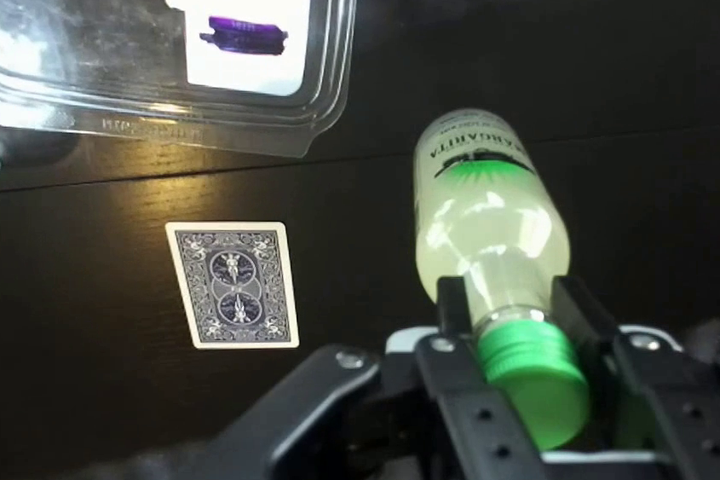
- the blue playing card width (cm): 6.3
